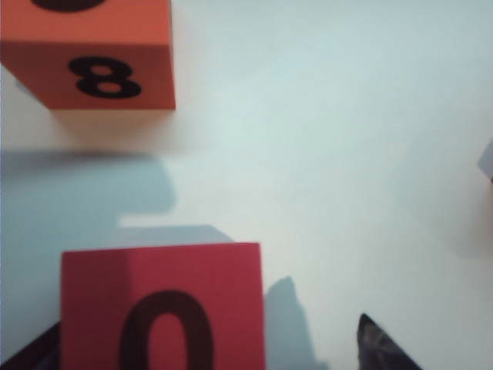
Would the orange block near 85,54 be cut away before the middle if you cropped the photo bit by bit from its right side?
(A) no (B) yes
(A) no
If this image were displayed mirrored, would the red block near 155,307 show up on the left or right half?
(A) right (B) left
(A) right
